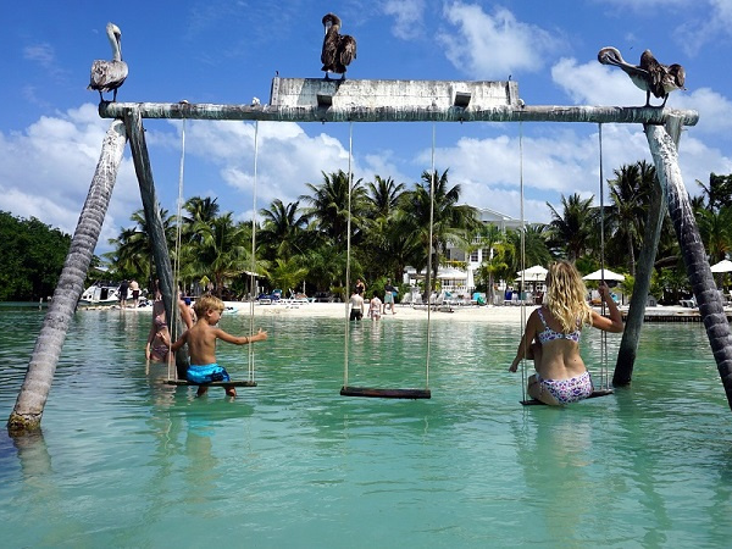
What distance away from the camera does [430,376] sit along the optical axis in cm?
1258

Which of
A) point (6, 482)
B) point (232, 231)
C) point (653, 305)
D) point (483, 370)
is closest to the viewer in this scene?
point (6, 482)

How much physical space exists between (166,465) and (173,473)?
0.30 meters

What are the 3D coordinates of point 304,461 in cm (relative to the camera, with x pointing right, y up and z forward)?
(-56, -170, 621)

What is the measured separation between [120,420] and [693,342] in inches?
744

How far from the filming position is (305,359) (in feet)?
51.4

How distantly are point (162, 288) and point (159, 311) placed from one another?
1.25 m

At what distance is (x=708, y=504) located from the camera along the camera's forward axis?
4.93 m

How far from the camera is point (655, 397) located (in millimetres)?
9998

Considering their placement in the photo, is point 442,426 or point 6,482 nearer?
point 6,482

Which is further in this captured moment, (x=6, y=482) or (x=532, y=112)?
(x=532, y=112)

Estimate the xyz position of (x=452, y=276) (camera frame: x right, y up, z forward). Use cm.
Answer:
(940, -20, 7411)

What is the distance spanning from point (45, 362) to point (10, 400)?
9.26 feet

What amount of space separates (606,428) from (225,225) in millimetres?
51759

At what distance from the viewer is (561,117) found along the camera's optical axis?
8394mm

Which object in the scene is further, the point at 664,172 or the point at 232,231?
the point at 232,231

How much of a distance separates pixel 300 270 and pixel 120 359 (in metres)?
43.7

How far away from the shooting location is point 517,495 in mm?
5164

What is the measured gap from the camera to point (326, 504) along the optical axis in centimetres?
500

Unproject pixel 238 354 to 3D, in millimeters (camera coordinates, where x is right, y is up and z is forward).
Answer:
(-3172, -1991, 17081)

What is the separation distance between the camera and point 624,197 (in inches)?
2326

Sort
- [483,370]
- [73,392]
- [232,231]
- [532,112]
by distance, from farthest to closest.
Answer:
[232,231] > [483,370] > [73,392] > [532,112]

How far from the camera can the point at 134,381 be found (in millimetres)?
11648
